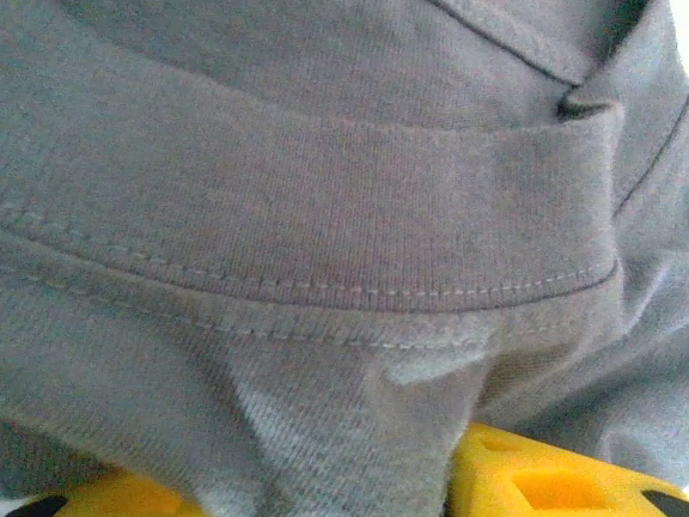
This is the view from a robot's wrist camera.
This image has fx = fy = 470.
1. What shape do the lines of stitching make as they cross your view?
Long, gently curved lines
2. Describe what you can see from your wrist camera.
A grey knit garment or cloth fills nearly the whole view, with a ribbed band edged by rows of stitching running across it. Below the band the material is bunched into folds, and parts of my yellow gripper fingers show at the bottom edge.
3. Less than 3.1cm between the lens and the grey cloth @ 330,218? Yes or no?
no
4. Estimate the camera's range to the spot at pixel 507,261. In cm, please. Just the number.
7.5
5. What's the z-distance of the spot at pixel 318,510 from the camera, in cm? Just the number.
6.3
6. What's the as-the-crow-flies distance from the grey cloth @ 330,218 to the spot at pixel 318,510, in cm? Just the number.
4.1
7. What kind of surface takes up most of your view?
Soft, wrinkled grey fabric
